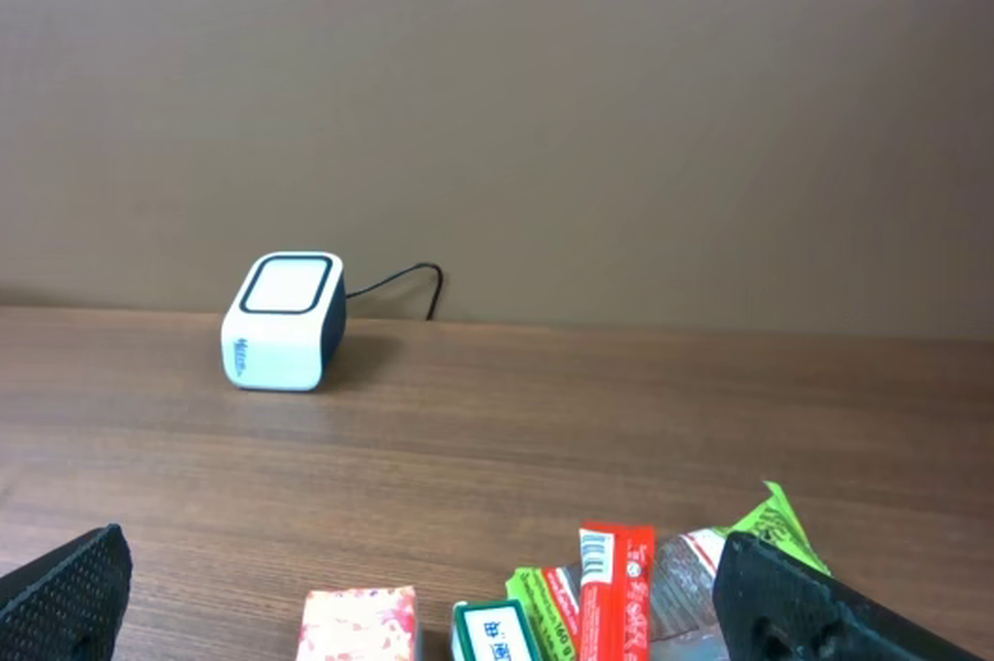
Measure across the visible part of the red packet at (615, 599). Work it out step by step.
True span ≈ 2.9 cm
Edge pixels: (582, 598), (650, 601)
Span in the image = √((650 − 582)² + (601 − 598)²) = 68 px
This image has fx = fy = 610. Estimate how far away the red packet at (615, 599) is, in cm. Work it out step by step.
Distance from the camera = focal length × true span ÷ span in the image = 610 × 2.9 ÷ 68 = 26.0 cm
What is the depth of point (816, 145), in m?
0.511
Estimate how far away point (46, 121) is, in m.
0.642
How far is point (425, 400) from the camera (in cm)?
49.9
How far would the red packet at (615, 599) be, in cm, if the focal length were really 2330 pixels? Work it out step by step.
Distance from the camera = focal length × true span ÷ span in the image = 2330 × 2.9 ÷ 68 = 99.4 cm
